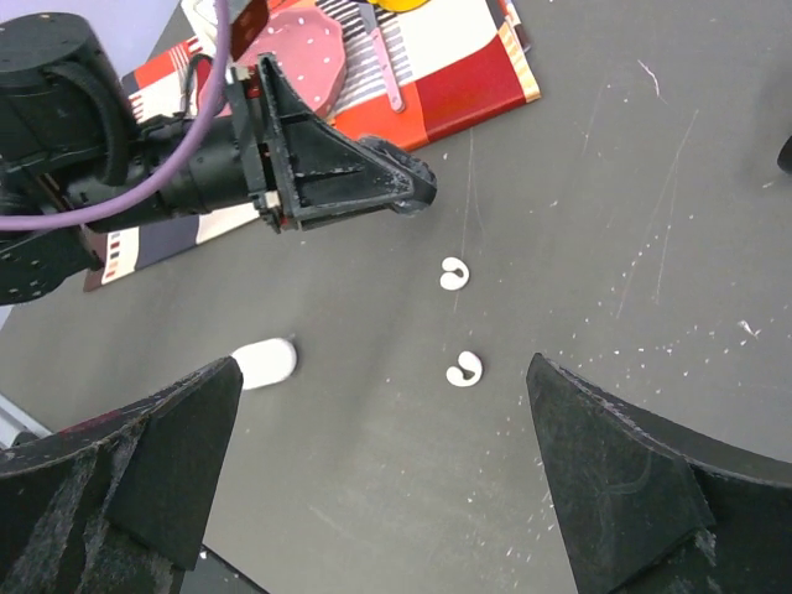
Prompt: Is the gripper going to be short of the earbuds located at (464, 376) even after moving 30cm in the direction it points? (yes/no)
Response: No.

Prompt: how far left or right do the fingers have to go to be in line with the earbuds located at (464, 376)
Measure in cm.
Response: It comes to 5.7cm to the right.

